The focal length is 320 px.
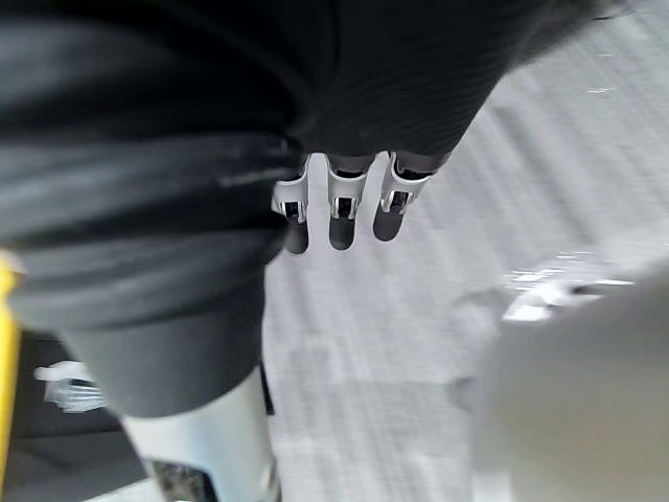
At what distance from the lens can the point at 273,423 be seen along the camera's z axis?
1.981 feet

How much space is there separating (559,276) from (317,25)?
58.6 centimetres

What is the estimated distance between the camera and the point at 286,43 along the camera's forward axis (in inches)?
1.87

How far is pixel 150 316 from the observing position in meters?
0.05

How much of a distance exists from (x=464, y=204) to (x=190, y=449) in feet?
1.99

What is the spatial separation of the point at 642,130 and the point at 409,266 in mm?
437

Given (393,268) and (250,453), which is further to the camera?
(393,268)

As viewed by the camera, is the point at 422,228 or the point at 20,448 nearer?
the point at 20,448

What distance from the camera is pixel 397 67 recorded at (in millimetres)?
56

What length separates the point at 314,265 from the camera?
26.10 inches

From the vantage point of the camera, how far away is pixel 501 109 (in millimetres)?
604

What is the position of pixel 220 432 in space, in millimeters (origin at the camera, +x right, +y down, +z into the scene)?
(-22, 36, 67)

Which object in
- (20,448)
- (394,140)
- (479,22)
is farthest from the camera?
(20,448)

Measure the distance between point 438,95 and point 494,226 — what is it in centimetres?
56.0

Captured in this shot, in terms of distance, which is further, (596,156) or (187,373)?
(596,156)

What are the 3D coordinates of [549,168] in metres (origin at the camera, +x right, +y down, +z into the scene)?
(0.389, -0.163, 0.544)

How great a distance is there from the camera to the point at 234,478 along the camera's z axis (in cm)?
7.2

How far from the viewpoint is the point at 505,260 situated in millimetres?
530

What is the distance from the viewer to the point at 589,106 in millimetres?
547

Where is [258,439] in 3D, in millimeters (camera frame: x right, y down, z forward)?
(-16, 42, 76)

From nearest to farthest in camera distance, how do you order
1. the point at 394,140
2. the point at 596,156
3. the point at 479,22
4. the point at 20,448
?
the point at 479,22
the point at 394,140
the point at 20,448
the point at 596,156

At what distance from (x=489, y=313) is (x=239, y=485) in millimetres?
529

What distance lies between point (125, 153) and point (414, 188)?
0.11 metres
